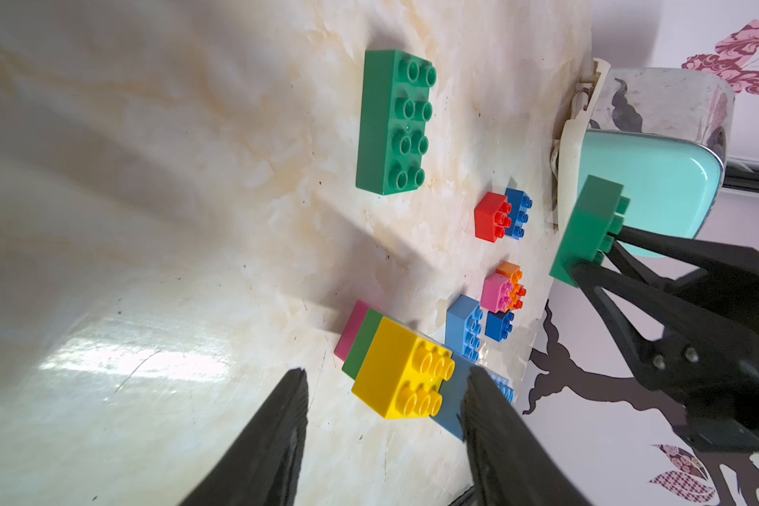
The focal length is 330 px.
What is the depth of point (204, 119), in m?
0.10
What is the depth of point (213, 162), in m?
0.11
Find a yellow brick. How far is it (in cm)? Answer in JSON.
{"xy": [406, 368], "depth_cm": 13.0}
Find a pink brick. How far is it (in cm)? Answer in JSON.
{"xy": [497, 287], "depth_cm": 35.4}
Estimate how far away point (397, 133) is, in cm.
15.6
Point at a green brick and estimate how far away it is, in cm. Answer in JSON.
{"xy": [399, 77], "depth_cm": 14.9}
